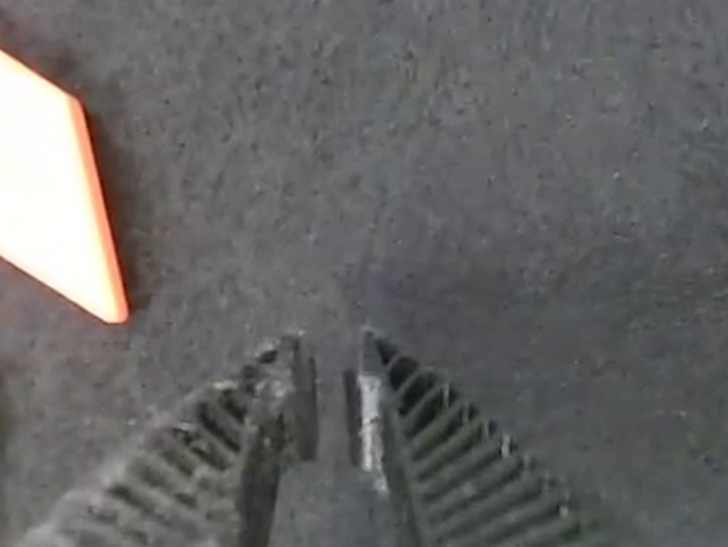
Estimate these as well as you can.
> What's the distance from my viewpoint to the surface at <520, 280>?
The surface at <520, 280> lies at roughly 15.0 cm from the camera.
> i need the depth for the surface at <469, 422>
From the viewpoint of this photo, the surface at <469, 422> is 11.0 cm away.
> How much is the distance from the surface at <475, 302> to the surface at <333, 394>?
Going straight from the surface at <475, 302> to the surface at <333, 394> covers 2.8 cm.
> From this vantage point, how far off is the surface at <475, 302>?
The surface at <475, 302> has a depth from the camera of 15.0 cm.
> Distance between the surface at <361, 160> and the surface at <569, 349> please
The real-world distance between the surface at <361, 160> and the surface at <569, 349> is approximately 4.8 cm.
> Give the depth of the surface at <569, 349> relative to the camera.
The surface at <569, 349> appears at a camera distance of 15.2 cm.
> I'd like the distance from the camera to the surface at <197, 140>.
In camera coordinates, the surface at <197, 140> has a depth of 14.4 cm.
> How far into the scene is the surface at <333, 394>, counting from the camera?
Seen from the camera, the surface at <333, 394> lies at a depth of 15.0 cm.
